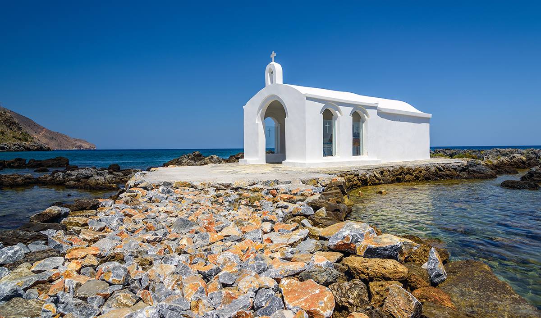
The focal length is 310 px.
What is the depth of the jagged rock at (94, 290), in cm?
352.0
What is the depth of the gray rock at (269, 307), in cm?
327.7
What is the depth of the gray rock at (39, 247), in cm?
485.9
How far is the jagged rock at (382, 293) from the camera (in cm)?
351.6
